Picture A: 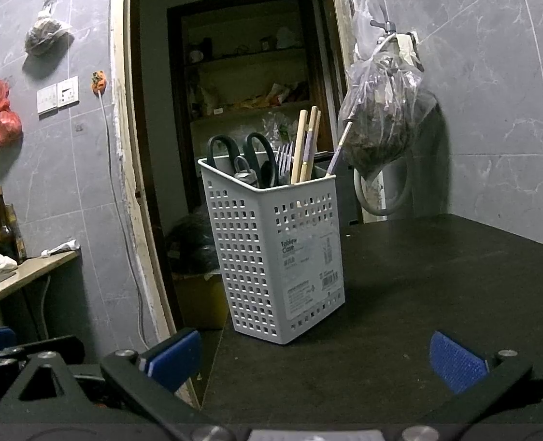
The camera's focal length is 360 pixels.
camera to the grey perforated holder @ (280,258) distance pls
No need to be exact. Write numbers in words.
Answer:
Thirty-two centimetres.
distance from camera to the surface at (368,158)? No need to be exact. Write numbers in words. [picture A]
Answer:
Seventy-seven centimetres.
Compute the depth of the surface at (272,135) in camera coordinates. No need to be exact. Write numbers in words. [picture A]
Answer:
Two hundred thirty-three centimetres.
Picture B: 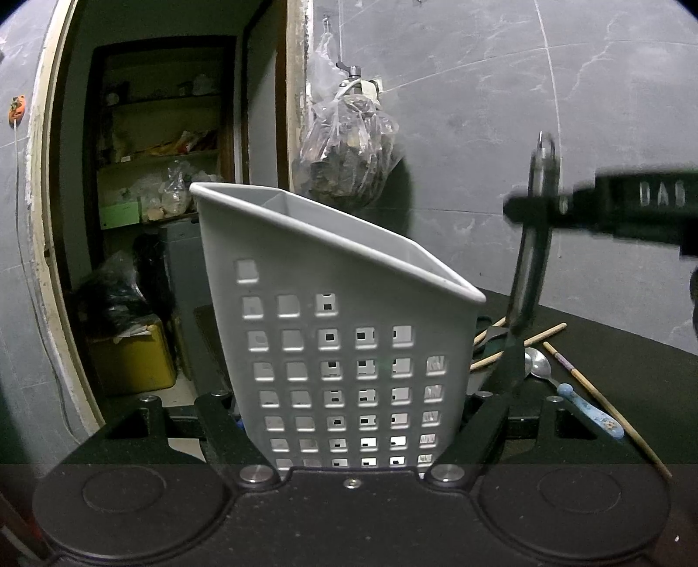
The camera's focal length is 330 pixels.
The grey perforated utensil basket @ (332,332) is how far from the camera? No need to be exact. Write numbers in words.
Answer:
Nine centimetres.
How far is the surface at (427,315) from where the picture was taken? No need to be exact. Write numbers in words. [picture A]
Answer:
Thirty-three centimetres.
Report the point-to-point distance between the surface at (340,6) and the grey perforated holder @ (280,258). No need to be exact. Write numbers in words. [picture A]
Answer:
One hundred three centimetres.
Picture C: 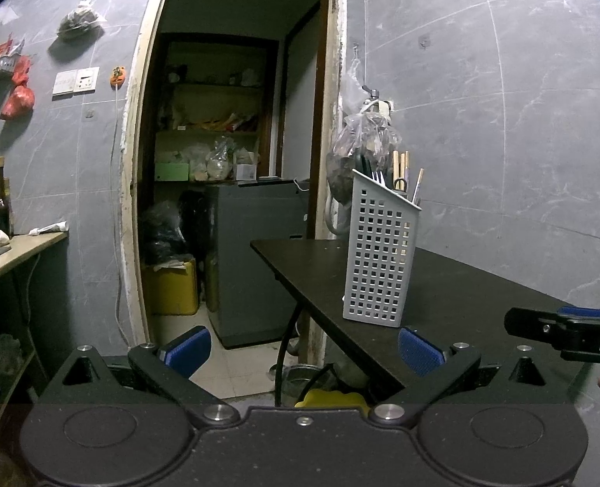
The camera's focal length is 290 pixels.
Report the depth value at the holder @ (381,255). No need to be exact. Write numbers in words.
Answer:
Thirty-one centimetres.
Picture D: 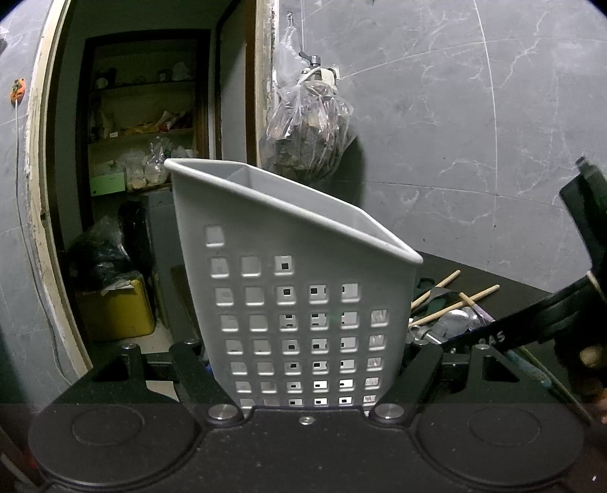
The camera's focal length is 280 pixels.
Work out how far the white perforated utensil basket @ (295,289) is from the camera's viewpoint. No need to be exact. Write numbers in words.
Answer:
Nine centimetres.
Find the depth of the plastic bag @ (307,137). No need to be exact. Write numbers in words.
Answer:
Fifty-seven centimetres.
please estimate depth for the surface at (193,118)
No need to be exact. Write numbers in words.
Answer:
One hundred seventy-four centimetres.
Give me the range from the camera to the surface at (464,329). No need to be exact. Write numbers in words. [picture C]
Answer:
Thirty-two centimetres.
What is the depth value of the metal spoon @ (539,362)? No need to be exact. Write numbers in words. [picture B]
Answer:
Twenty-nine centimetres.
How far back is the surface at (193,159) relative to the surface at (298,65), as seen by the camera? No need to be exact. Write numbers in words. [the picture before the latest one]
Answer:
Thirty-two centimetres.
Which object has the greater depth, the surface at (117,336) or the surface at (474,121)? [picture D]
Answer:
The surface at (117,336).
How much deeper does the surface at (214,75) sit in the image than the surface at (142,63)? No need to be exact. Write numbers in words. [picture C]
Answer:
One hundred twenty-three centimetres.
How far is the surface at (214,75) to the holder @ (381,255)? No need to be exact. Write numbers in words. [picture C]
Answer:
Two hundred twenty-nine centimetres.
